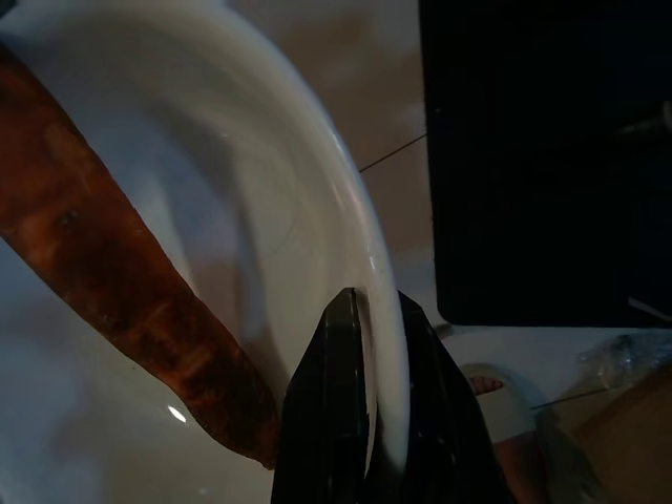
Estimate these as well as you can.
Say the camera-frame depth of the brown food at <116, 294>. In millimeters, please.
Approximately 94 millimeters
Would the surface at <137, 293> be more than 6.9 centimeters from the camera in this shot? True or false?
True
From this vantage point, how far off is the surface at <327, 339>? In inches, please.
Approximately 3.0 inches
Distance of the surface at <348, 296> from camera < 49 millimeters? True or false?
False
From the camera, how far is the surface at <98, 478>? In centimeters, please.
Approximately 13.8 centimeters
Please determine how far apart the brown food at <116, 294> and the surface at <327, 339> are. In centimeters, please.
Approximately 5.1 centimeters
